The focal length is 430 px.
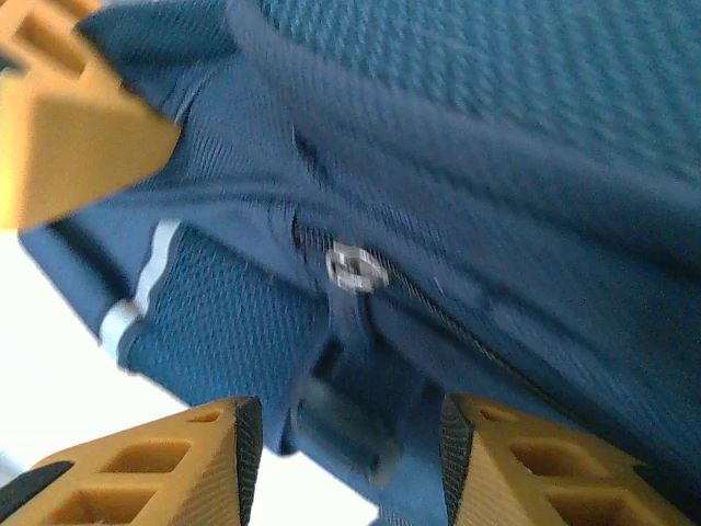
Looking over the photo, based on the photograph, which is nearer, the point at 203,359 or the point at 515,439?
the point at 515,439

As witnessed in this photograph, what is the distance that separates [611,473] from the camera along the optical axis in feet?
0.200

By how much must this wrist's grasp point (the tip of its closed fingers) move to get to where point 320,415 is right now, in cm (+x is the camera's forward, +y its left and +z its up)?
(1.1, 0.9, -0.2)

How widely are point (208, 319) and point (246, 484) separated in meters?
0.048

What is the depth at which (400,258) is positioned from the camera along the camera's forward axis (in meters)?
0.083

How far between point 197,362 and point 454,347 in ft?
0.232

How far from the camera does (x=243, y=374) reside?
0.115 metres

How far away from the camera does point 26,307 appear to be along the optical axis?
242mm

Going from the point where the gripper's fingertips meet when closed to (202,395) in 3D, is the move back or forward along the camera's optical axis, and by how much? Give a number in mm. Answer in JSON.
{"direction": "forward", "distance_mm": 25}

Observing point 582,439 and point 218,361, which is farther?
point 218,361

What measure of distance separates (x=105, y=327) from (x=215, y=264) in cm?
4.6

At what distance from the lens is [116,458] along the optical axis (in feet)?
0.217

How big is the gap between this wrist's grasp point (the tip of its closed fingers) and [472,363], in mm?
28

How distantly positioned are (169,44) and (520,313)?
0.088 m

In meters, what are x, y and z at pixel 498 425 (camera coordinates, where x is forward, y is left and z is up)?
(0.076, -0.026, -0.029)

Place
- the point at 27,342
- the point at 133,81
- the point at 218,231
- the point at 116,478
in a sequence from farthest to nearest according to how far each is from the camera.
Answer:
the point at 27,342 > the point at 218,231 > the point at 133,81 > the point at 116,478

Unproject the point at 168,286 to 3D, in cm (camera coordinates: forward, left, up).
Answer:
(12.3, 5.3, -0.7)

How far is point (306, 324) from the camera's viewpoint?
0.376 ft

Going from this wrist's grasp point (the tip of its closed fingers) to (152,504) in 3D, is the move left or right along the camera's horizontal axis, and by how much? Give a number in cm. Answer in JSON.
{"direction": "left", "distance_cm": 2.7}

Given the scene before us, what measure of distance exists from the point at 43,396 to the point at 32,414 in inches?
0.50

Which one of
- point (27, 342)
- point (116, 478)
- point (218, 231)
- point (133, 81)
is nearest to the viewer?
point (116, 478)

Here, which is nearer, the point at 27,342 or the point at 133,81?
the point at 133,81

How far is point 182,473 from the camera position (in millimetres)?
61

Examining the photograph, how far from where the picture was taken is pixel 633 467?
0.062 meters

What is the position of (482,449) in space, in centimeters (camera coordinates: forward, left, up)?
(6.9, -2.1, -3.0)

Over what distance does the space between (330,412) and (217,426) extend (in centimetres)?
3.5

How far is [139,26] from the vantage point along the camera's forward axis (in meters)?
0.085
